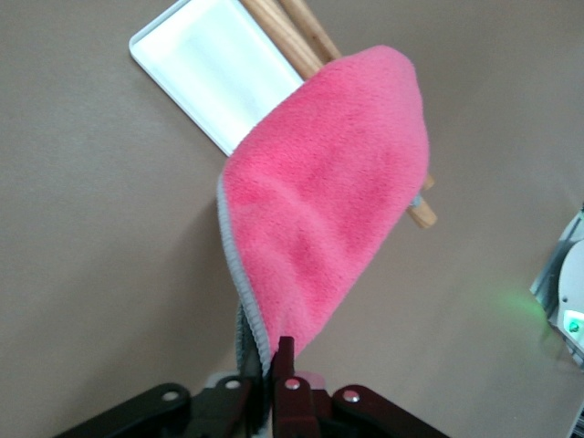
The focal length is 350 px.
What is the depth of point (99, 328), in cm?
27.5
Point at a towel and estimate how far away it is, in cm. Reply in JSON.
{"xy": [321, 180], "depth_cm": 17.7}
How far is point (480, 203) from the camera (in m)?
0.468
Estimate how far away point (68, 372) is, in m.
0.267
